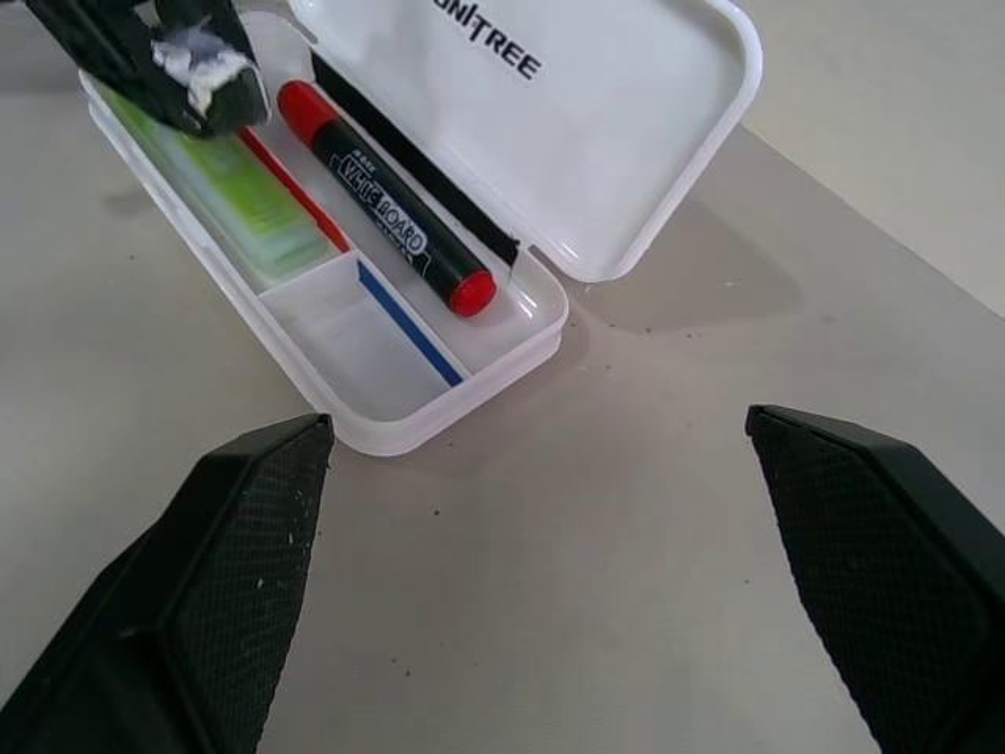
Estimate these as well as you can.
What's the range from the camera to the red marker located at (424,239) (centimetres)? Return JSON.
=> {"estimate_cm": 20.7}
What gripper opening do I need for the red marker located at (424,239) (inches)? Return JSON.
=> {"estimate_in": 0.6}
